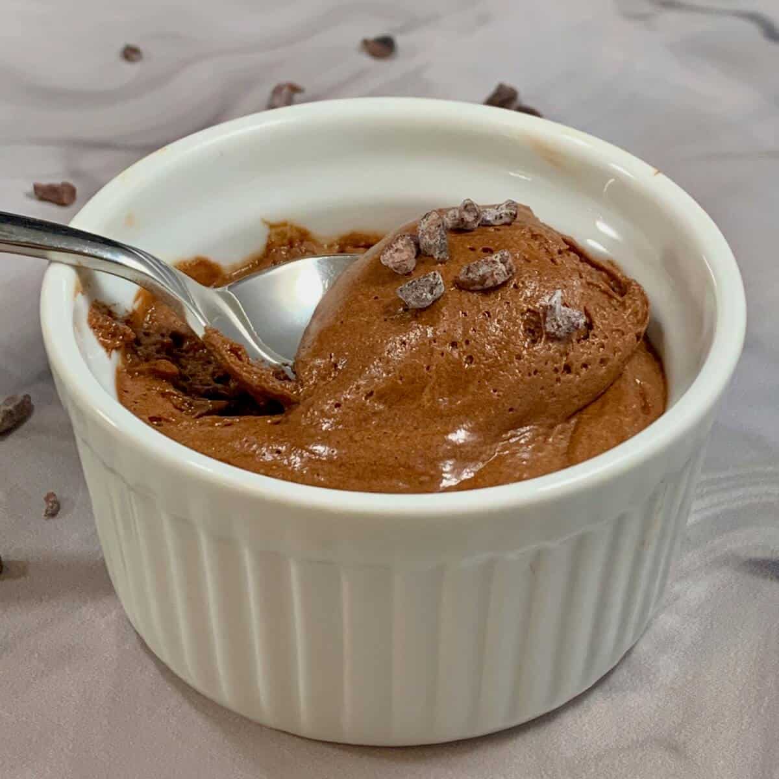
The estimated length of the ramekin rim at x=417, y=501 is 8.7 cm.
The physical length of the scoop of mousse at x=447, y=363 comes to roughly 6.6 cm.
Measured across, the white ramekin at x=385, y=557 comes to 8.3 cm.
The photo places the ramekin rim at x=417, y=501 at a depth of 20.6 cm.
